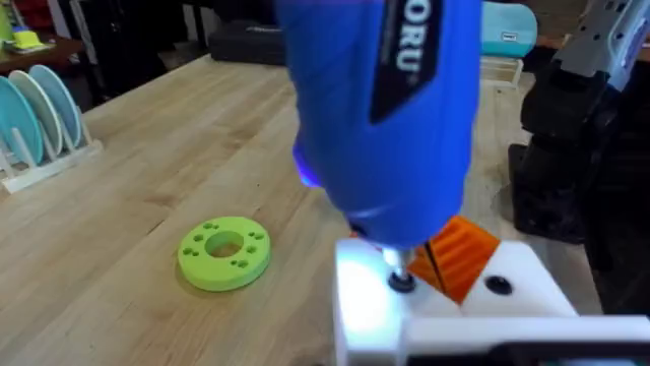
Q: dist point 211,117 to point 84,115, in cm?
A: ~22.0 cm
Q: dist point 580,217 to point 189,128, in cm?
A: ~55.9 cm
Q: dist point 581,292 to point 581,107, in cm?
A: ~18.5 cm
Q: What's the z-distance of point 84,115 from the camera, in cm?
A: ~64.1 cm
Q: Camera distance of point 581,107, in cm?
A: ~37.9 cm
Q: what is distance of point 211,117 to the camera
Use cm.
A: ~64.2 cm
